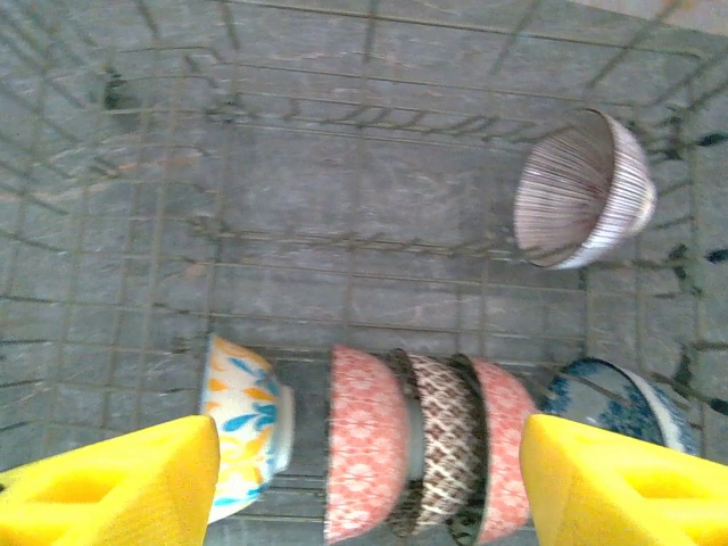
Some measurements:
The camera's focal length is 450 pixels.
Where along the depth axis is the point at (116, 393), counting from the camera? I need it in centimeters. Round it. Its depth is about 36 centimeters.
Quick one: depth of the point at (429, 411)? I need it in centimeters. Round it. Its depth is about 25 centimeters.
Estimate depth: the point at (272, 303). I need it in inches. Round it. It's 15 inches away.
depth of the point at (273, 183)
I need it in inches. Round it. Its depth is about 16 inches.
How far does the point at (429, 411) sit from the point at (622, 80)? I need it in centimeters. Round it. roughly 40 centimeters
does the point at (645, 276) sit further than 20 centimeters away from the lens Yes
